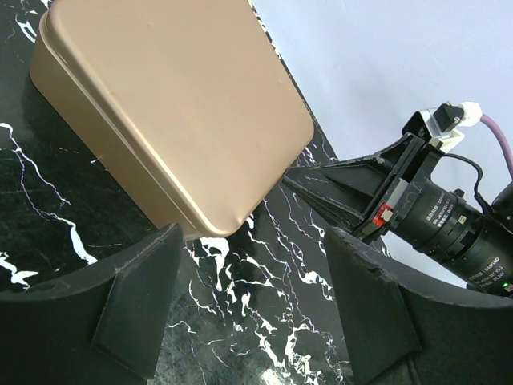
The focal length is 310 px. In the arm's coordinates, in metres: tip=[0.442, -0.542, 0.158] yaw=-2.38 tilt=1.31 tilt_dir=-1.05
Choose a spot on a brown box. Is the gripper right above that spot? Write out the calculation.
Brown box: pixel (177, 91)
Spot straight below the gripper: (138, 263)
Error right in the image ≈ -0.018 m (as if seen from straight overhead; perspective puts the point's pixel right of the landing spot)
Error up in the image ≈ 0.111 m
Image right, in the arm's axes = (cos(yaw), sin(yaw)) = (cos(-2.38), sin(-2.38)) = (-0.724, -0.690)
Image up, in the arm's axes = (-sin(yaw), cos(yaw)) = (0.690, -0.724)
Move = error right · image right + error up · image up = -0.018 · (-0.724, -0.690) + 0.111 · (0.690, -0.724) = (0.090, -0.068) m
New position = tip + move = (0.442, -0.542) + (0.090, -0.068) = (0.532, -0.610) m
Length of the move = √(0.090² + (-0.068)²) = 0.113 m
Lined up (within 0.02 m)? 0.113 ≥ 0.02, so no
